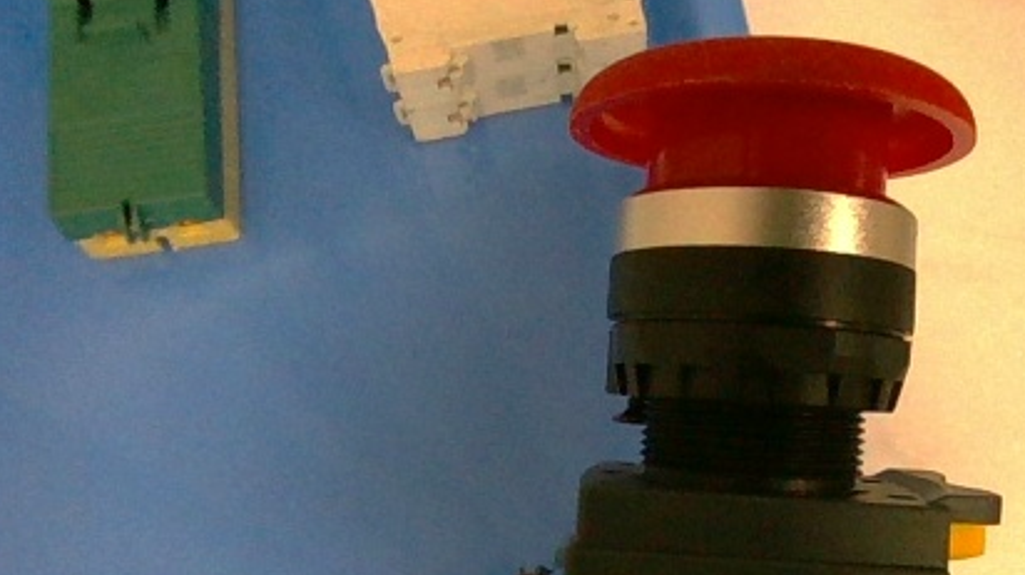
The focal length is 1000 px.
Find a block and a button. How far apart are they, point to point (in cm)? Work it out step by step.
Block: pixel (135, 46), depth ~ 27.6 cm
Button: pixel (762, 436), depth ~ 8.4 cm
Difference in the image plane ~ 17.7 cm
Depth difference = 27.6 - 8.4 = 19.2 cm
Straight-line distance = sqrt(difference in the image plane**2 + depth difference**2) = sqrt(17.7**2 + 19.2**2) = 26.1 cm
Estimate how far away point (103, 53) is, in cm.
27.5
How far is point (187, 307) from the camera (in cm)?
28.5
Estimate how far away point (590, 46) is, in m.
0.281
